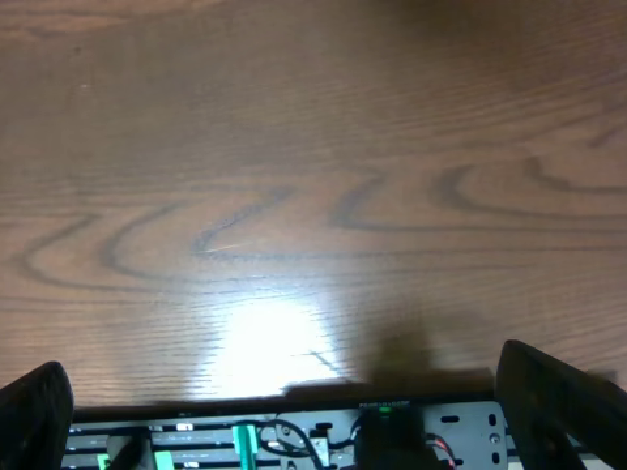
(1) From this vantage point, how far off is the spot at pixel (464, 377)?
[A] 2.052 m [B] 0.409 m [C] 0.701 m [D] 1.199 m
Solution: B
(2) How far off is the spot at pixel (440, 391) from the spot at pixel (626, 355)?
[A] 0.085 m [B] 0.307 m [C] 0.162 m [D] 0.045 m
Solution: C
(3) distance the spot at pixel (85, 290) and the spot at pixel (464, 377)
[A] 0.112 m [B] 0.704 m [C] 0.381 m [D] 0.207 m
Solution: C
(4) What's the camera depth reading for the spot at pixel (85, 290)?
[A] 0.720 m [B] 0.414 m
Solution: B
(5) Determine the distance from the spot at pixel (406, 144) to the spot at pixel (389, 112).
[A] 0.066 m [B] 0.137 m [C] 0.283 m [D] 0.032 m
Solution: D
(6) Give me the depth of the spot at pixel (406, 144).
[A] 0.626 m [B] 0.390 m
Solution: B
